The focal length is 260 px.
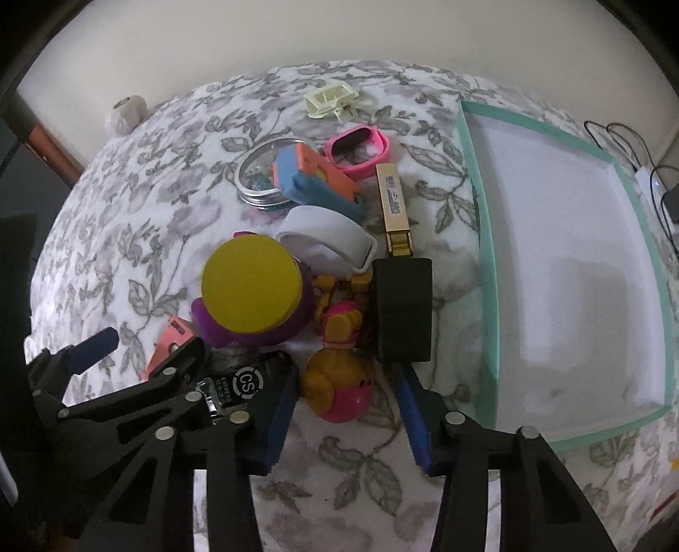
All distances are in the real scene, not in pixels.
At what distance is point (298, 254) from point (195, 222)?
0.133m

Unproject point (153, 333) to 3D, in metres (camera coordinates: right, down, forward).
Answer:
(-0.158, 0.028, 0.173)

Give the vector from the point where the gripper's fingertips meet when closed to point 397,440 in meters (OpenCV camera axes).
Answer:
(0.029, 0.044, 0.003)

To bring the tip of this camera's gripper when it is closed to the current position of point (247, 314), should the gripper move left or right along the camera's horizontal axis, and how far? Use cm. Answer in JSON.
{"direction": "left", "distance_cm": 4.1}

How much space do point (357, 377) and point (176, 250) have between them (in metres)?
0.192

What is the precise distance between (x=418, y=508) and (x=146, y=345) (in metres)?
0.235

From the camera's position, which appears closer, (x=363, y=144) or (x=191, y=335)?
(x=191, y=335)

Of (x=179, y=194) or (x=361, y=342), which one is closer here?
(x=361, y=342)

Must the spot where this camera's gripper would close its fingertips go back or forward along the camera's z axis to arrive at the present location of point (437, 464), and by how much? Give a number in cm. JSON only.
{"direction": "back", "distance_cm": 6.8}

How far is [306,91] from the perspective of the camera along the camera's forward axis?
0.841ft

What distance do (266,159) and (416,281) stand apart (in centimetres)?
14.8

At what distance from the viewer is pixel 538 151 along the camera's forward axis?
18.2 centimetres

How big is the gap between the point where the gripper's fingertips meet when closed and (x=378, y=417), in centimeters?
3.6

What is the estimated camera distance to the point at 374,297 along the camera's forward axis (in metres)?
0.128

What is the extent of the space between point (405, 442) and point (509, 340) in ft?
0.291

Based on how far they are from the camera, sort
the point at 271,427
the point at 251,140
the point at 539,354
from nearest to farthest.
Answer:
the point at 271,427 < the point at 539,354 < the point at 251,140

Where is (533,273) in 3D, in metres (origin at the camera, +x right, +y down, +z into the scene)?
(0.133, -0.018, 0.148)

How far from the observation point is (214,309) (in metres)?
0.101

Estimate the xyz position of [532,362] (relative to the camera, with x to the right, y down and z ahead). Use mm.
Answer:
(119, 40, 131)

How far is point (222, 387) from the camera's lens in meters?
0.127

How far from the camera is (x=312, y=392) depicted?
11.3 cm

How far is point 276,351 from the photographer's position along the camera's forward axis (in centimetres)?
14.4

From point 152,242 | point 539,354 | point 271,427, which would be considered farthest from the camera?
point 152,242

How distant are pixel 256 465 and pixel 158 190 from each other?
0.315 meters

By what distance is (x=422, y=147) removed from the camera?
0.197 m

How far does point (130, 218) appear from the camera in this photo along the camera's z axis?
0.228m

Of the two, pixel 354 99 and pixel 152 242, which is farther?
pixel 354 99
